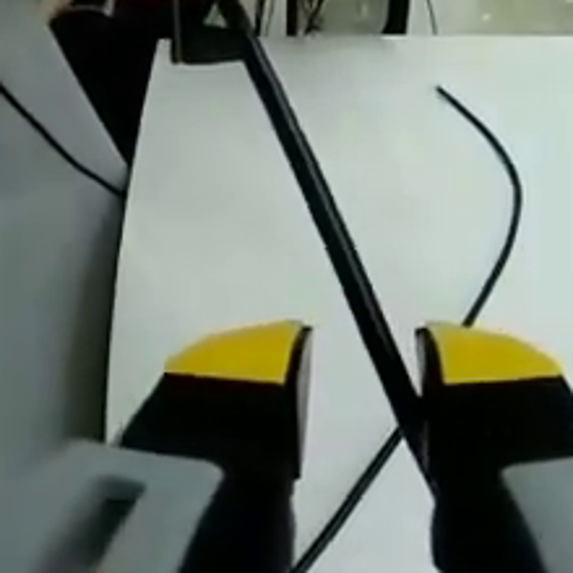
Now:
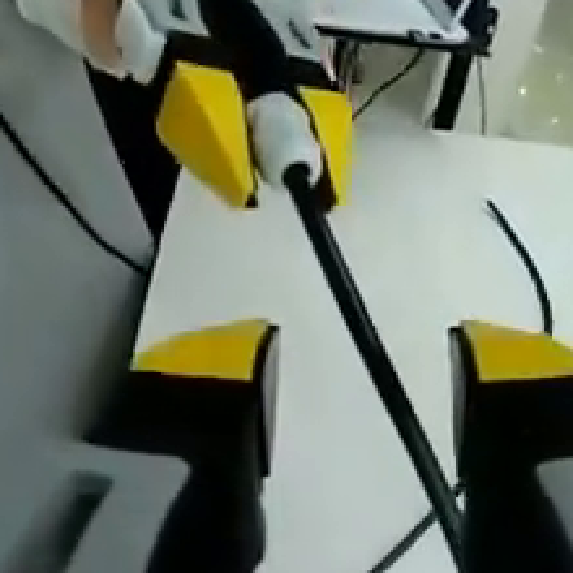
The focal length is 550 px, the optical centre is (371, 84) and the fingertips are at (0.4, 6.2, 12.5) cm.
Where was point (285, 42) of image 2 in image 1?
out of view
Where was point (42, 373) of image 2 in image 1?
[32, 293]
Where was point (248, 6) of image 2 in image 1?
out of view
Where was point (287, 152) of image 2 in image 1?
out of view
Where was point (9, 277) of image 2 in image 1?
out of view
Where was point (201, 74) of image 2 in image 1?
out of view
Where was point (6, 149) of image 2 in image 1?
out of view
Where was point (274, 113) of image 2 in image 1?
out of view
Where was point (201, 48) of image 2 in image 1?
out of view
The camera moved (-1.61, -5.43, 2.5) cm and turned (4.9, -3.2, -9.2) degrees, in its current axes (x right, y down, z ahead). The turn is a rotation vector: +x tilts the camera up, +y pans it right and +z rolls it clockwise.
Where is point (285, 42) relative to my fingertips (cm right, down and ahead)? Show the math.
In image 1: out of view, so can't triangulate
Depth by eye ≈ 20.7 cm
Right of the camera = (x - centre x) × depth / focal length = (285 - 371) × 20.7 / 550 = -3.2 cm
Down from the camera = (y - centre y) × depth / focal length = (42 - 84) × 20.7 / 550 = -1.6 cm
From the fingertips = (right, down, depth) - fingertips = (-3.2, -1.6, 20.7) - (0.4, 6.2, 12.5) = (-3.6, -7.8, 8.2) cm
Is that point where the fingertips would close? no
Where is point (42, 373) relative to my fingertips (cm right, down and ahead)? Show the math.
In image 1: (32, 293)
Lens distortion: too large to triangulate
Depth by eye ≈ 25.4 cm
Right of the camera ≈ -19.8 cm
Down from the camera ≈ 17.5 cm
From the fingertips = (right, down, depth) - fingertips = (-19.8, 17.5, 25.4) - (0.4, 6.2, 12.5) = (-20.2, 11.3, 12.9) cm
Is that point where the fingertips would close? no
